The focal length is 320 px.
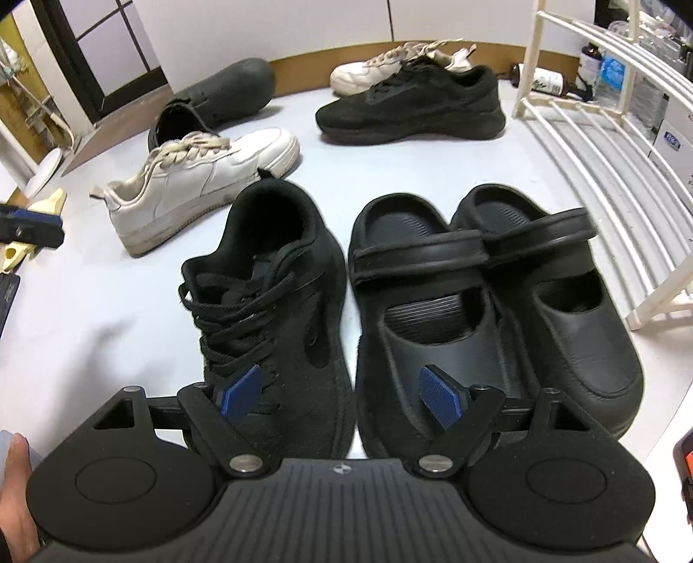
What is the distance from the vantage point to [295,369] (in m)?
0.203

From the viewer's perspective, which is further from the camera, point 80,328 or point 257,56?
point 257,56

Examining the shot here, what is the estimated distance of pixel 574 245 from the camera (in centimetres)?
17.6

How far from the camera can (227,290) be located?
218 mm

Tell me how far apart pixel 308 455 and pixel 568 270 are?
0.691ft

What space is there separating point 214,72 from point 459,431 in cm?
74.6

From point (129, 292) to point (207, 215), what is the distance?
6.01 inches

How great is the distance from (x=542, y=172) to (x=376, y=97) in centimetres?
25.7

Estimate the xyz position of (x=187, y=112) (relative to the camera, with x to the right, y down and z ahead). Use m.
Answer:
(-0.287, -0.329, 0.466)

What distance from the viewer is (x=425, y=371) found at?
0.128 meters

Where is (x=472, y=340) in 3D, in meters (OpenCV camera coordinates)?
(0.076, 0.028, 0.182)

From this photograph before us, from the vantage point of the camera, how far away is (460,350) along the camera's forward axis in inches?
7.02

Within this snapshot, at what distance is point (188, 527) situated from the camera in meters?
0.037

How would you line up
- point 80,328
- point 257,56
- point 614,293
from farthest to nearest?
1. point 257,56
2. point 80,328
3. point 614,293

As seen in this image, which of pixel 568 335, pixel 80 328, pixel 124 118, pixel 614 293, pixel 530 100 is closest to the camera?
pixel 568 335

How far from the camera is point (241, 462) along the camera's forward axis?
55mm

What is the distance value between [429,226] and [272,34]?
537 mm

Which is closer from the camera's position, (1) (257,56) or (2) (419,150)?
(2) (419,150)

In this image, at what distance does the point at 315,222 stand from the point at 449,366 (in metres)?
0.146

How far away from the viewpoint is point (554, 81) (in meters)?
0.470

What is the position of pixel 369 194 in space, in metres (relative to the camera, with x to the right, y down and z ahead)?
(0.029, -0.120, 0.378)

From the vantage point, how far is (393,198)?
0.929 feet

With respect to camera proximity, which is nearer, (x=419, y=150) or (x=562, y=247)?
(x=562, y=247)
